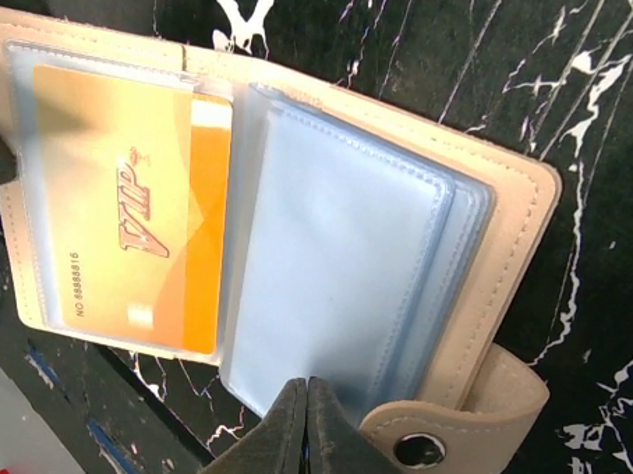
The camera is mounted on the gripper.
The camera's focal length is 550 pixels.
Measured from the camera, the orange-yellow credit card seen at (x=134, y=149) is 15 centimetres away.
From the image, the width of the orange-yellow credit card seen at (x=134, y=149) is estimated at 5 centimetres.
